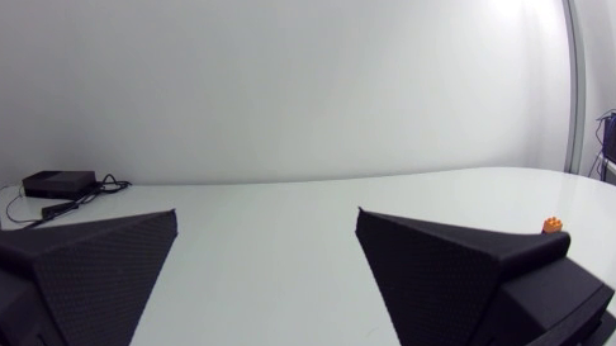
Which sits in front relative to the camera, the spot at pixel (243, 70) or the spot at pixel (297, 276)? The spot at pixel (297, 276)
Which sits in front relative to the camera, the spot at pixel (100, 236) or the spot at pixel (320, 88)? The spot at pixel (100, 236)
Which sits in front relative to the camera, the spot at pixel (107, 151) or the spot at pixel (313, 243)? The spot at pixel (313, 243)
